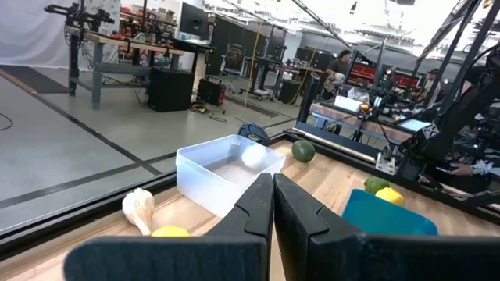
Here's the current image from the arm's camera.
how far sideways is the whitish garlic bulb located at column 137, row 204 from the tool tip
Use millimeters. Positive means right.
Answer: -155
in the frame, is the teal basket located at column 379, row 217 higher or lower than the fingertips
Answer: lower
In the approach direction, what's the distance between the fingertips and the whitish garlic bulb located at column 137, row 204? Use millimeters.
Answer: 176
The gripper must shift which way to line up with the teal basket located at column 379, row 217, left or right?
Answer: right
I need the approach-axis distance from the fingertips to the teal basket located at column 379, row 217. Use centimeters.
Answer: 25.7
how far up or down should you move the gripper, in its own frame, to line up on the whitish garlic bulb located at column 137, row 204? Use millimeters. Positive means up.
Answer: -127
